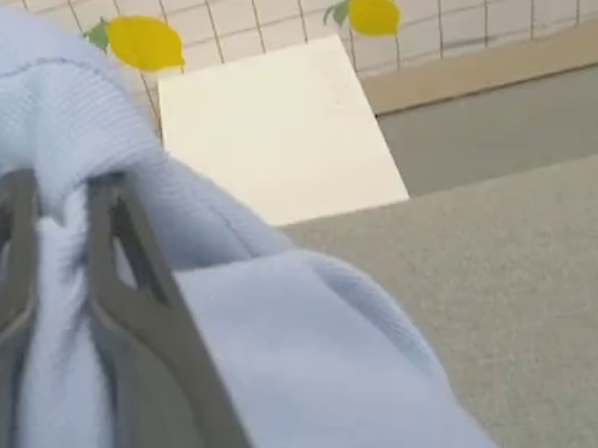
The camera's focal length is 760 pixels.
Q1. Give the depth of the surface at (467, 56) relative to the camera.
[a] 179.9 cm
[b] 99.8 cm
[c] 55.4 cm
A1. [b]

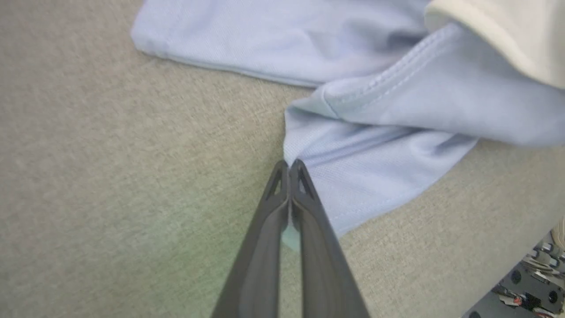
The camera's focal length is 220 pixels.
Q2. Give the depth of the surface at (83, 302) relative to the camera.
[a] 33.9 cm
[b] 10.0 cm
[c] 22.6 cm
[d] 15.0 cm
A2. [b]

